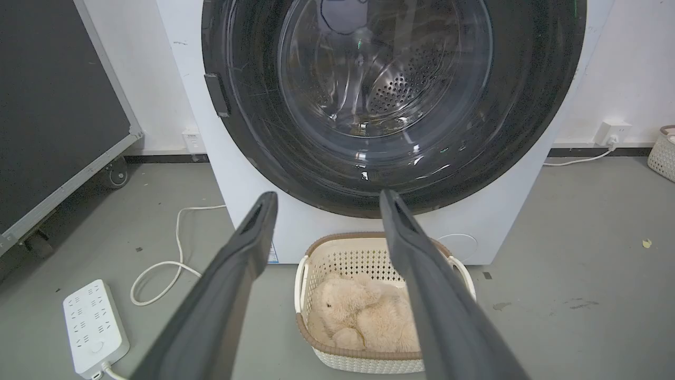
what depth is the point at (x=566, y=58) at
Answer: Its depth is about 304 millimetres.
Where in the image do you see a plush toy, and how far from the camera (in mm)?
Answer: (x=358, y=320), 474 millimetres
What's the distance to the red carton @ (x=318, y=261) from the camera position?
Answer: This photo doesn't show any red carton.
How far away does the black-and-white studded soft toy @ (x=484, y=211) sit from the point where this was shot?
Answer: I can't find the black-and-white studded soft toy in this picture.
